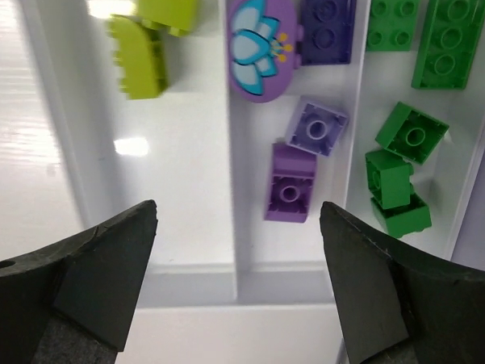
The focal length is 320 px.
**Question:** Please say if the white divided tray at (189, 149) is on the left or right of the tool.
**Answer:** Left.

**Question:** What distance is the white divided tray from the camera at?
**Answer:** Roughly 239 mm.

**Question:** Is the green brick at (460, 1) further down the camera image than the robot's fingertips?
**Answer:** No.

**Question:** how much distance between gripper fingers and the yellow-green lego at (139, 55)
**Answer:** Roughly 105 mm.

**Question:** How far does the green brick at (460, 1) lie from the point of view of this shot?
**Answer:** Roughly 188 mm.

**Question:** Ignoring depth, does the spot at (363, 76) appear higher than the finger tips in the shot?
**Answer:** Yes.

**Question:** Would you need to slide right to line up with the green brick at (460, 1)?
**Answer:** Yes.

